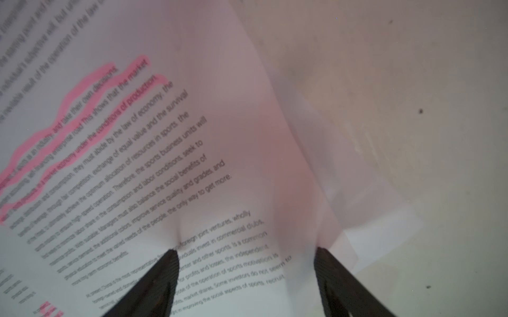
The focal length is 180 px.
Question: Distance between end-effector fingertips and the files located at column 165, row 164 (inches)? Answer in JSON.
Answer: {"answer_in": 2.5}

